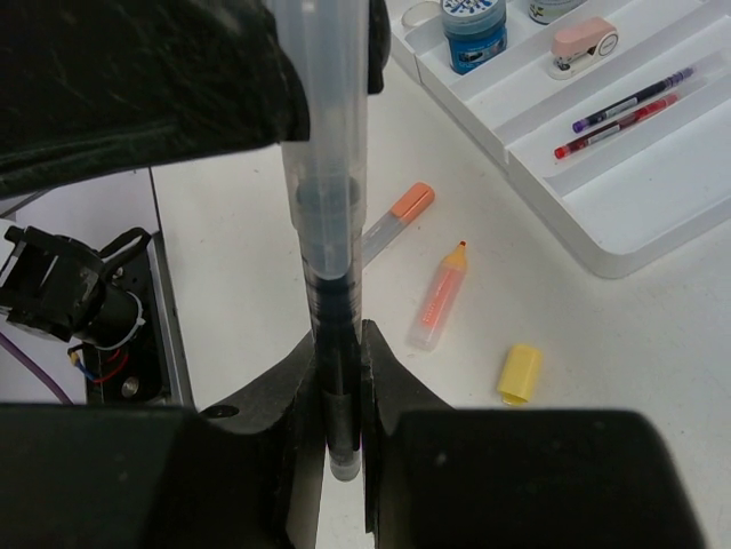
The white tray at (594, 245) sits 32.9 centimeters from the camera.
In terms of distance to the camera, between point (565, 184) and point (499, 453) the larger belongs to point (565, 184).
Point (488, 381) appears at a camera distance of 34.9 centimeters.
